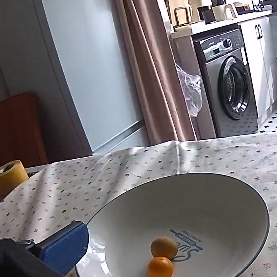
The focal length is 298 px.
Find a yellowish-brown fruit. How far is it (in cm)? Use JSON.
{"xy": [164, 247], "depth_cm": 29.3}
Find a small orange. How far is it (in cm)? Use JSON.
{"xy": [161, 269], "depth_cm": 26.9}
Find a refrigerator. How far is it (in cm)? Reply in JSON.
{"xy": [62, 50], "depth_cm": 99.6}
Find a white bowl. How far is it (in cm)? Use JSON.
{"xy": [213, 197], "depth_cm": 35.8}
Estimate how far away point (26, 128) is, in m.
1.110
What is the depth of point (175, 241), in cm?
32.6
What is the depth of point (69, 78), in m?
1.034
